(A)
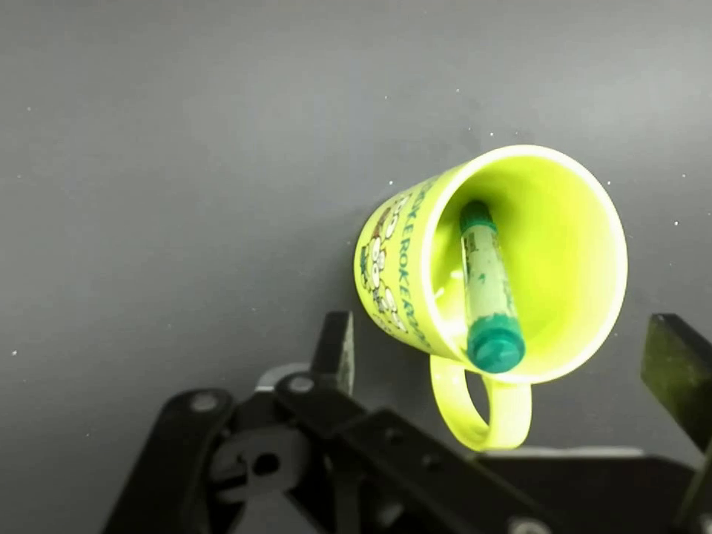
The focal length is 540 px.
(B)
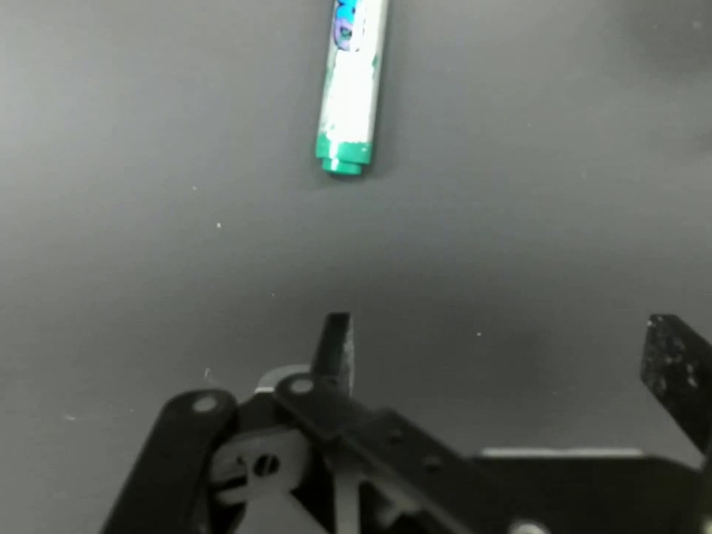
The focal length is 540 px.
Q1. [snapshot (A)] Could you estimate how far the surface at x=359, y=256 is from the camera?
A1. 26.3 cm

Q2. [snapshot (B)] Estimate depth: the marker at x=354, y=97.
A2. 19.2 cm

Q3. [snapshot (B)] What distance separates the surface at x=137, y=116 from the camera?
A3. 20.3 cm

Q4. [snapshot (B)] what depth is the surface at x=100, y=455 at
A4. 23.2 cm

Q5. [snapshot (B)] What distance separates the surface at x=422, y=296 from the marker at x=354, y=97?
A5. 8.1 cm

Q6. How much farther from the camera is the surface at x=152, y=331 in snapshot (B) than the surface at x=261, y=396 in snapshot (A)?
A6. 9.9 cm

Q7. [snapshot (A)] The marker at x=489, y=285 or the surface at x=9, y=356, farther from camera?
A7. The surface at x=9, y=356

